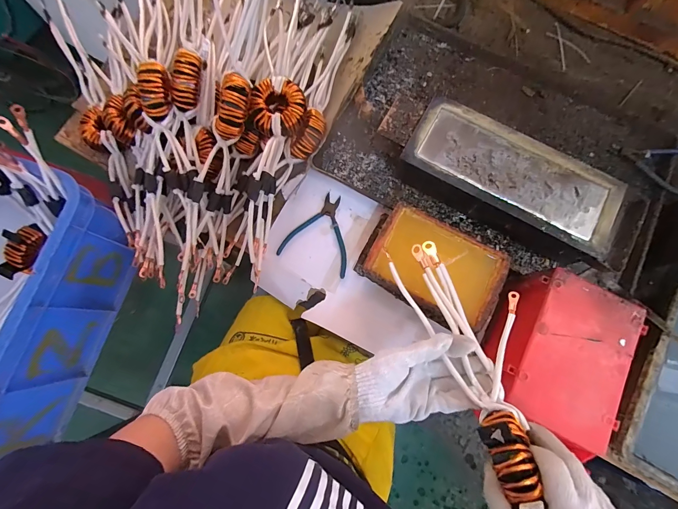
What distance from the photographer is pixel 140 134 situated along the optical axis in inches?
21.92

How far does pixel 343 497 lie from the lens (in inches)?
9.34

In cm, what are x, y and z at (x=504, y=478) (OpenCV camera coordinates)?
(15.3, 20.7, 29.5)

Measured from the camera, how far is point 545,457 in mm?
294

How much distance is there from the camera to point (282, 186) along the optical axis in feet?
1.895

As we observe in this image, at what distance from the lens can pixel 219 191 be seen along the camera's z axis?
0.512 m

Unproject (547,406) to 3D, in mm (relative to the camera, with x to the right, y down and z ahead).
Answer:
(271, 197, 414)

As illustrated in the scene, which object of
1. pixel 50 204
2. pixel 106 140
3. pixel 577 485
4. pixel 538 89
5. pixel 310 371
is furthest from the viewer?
pixel 538 89

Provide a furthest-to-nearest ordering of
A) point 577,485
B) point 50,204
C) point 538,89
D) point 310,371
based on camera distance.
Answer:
point 538,89, point 50,204, point 310,371, point 577,485

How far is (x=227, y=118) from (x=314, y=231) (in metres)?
0.224

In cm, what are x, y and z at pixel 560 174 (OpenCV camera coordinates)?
(35.5, -12.9, 51.1)

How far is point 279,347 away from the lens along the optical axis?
54.1 centimetres

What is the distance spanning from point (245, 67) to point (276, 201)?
215 millimetres

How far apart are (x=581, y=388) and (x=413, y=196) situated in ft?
1.222

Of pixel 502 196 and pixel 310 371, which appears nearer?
pixel 310 371

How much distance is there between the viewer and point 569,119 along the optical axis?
0.625m

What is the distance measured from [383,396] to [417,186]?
1.229ft

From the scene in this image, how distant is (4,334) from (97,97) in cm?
44.5

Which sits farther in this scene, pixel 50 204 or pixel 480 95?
pixel 480 95

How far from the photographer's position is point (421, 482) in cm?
116.1

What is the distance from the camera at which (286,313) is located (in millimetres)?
571

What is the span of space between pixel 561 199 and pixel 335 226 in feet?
1.198
